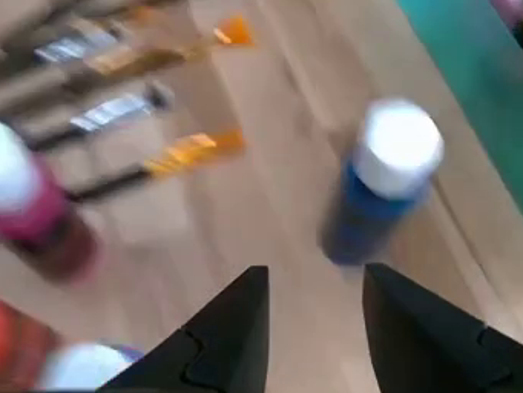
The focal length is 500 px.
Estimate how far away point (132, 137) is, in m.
0.277
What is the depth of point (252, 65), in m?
0.304
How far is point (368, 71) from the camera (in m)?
0.308
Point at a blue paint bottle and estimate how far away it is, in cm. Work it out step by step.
Position in the image: (384, 186)
Endpoints: (343, 170), (419, 202)
Apparent span = sqrt((419 - 343)**2 + (202 - 170)**2) = 82 px
Actual span ~ 3.1 cm
Depth = focal length * actual span / apparent span = 500 * 3.1 / 82 = 18.9 cm
